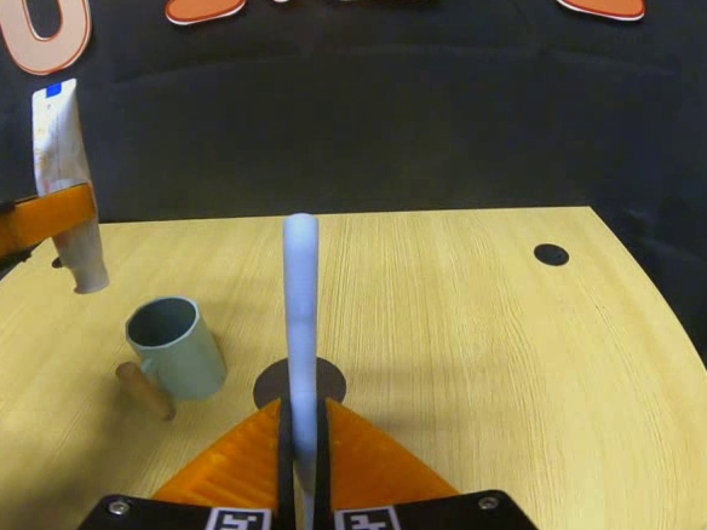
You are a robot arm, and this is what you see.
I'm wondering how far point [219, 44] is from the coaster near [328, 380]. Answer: Roughly 49.5 cm.
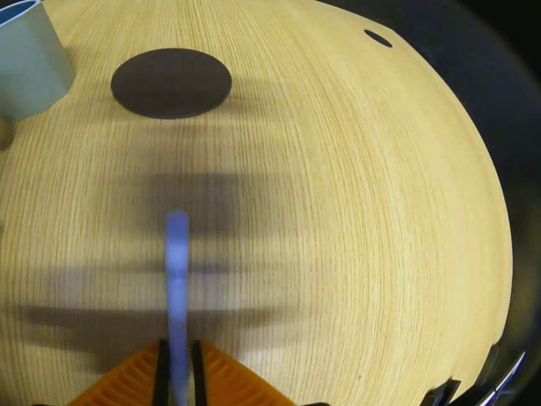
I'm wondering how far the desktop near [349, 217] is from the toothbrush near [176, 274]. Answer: Roughly 11.3 cm.
